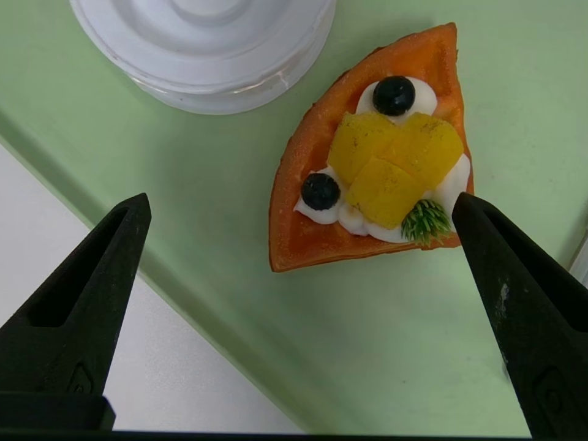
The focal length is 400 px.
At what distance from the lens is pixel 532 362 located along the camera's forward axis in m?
0.083

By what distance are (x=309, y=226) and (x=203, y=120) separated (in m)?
0.074

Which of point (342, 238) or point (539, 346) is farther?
point (342, 238)

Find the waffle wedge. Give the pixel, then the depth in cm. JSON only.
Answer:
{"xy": [354, 182], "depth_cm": 12.9}

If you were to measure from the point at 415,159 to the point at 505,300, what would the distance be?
5.0 cm

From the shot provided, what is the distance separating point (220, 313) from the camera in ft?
0.596

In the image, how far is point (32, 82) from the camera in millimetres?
175

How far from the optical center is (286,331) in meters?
0.183

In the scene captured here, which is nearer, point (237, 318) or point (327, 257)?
point (327, 257)

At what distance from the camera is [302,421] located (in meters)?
0.183

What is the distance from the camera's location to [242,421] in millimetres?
185

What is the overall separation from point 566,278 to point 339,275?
10.3cm

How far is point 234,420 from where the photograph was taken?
0.185 meters

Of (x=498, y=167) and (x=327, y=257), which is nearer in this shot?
(x=327, y=257)

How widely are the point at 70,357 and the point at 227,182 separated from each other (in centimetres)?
12.0

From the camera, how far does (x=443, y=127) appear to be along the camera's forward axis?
0.401ft

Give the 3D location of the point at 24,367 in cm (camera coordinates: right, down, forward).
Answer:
(-4.4, 2.4, 6.1)

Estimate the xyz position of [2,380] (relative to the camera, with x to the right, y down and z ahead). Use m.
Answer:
(-0.046, 0.025, 0.058)
